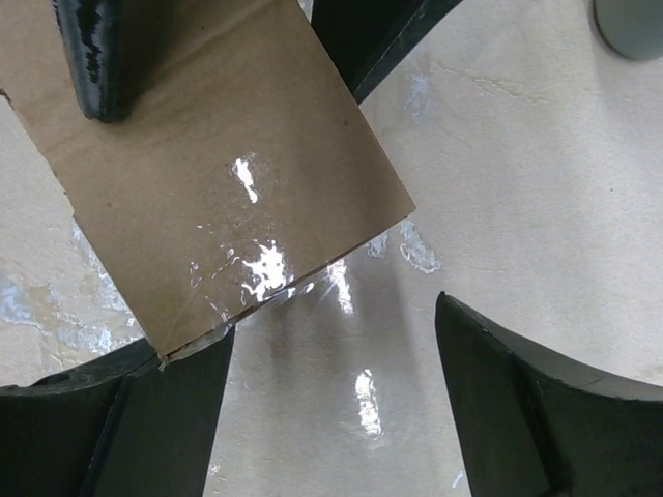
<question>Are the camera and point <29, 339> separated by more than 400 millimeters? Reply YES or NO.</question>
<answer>NO</answer>
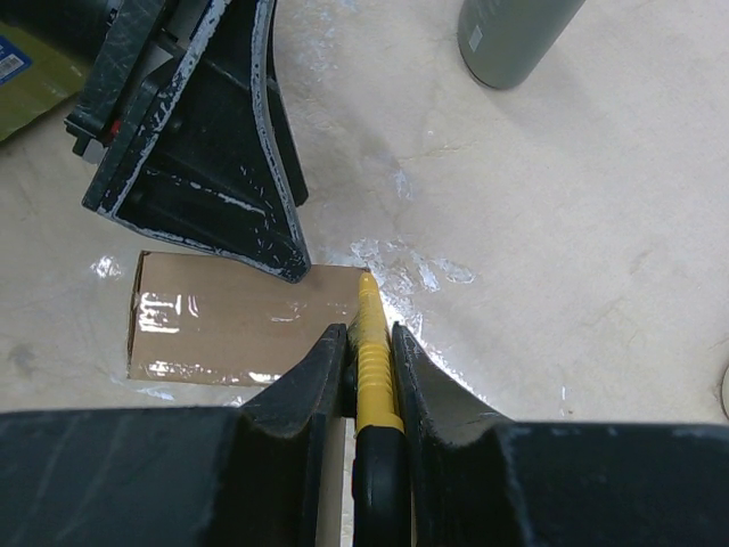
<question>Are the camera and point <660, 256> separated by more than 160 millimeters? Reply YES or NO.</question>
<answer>YES</answer>
